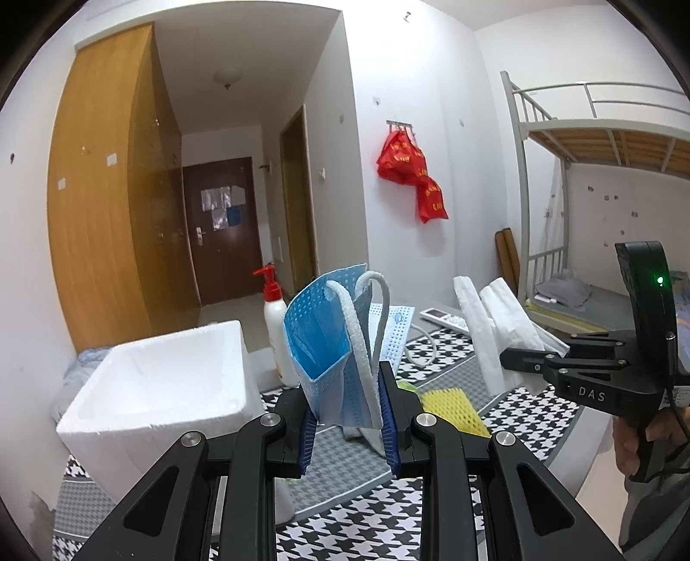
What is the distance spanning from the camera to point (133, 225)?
999 mm

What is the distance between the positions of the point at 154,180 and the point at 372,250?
66.37 inches

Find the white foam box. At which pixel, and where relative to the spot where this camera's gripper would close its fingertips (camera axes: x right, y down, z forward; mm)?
(159,389), offset (-231, 74, 124)

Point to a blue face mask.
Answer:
(321, 345)

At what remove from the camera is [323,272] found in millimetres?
2178

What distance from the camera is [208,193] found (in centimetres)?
313.8

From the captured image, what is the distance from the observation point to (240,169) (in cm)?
325.7

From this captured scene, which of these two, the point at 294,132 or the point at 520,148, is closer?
the point at 520,148

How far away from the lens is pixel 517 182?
1.902 meters

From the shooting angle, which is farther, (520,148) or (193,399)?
(520,148)

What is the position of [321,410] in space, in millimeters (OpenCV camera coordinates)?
(-9, 41, 92)

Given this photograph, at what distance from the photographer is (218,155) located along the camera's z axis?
3.050 metres

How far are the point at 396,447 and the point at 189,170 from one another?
13.320 feet

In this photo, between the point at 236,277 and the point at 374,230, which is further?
the point at 236,277

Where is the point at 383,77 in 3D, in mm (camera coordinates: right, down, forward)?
(228, -1412, 1229)

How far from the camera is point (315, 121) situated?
5.559ft

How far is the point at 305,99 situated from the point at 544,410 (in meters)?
2.462

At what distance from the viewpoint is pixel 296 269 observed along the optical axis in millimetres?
2900

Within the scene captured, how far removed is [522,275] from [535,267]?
0.648 feet
